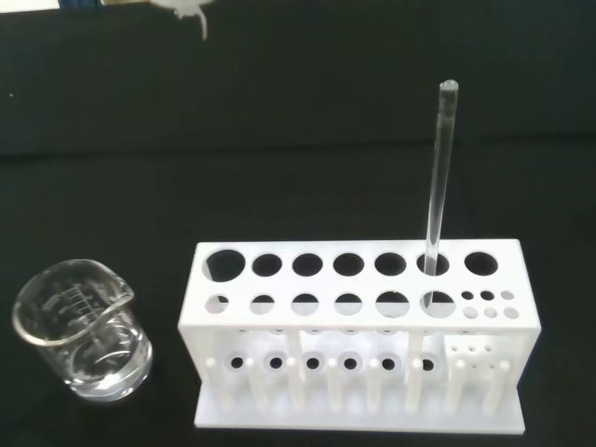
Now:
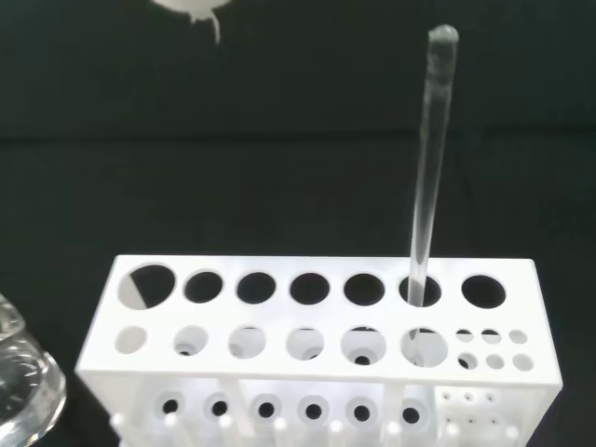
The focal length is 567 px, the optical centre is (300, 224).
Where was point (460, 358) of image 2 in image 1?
[464, 312]
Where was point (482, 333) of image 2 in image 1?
[481, 294]
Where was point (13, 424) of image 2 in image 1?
[119, 375]
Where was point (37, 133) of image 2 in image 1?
[102, 148]
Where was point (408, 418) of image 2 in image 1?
[425, 366]
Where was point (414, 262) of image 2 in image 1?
[429, 243]
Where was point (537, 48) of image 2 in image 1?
[526, 67]
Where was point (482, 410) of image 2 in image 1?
[482, 357]
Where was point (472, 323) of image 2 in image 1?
[473, 287]
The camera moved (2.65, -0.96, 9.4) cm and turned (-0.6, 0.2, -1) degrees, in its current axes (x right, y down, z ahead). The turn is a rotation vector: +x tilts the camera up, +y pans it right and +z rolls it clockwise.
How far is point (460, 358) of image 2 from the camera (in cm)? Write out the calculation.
In image 1: (464, 312)
Lens distortion: small
With the camera's turn undone = (464, 312) rotated by (0.6, -0.2, 1) degrees = (460, 309)
Parallax in y = 309 - 358 = -49 px
Pixels from centre = 309 - 224 = 85 px
Depth = (focal length * move down - pixels from centre * move ahead) / parallax = (567 * (-0.96) - 85 * 9.4) / (-49) = (-544.32 - 799) / (-49) = -1343.32 / (-49) = 27.4 cm
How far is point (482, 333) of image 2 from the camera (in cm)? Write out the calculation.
In image 1: (481, 294)
Lens distortion: small
With the camera's turn undone = (481, 294) rotated by (0.6, -0.2, 1) degrees = (477, 291)
Parallax in y = 291 - 333 = -42 px
Pixels from centre = 291 - 224 = 67 px
Depth = (focal length * move down - pixels from centre * move ahead) / parallax = (567 * (-0.96) - 67 * 9.4) / (-42) = (-544.32 - 629.8) / (-42) = -1174.12 / (-42) = 28.0 cm
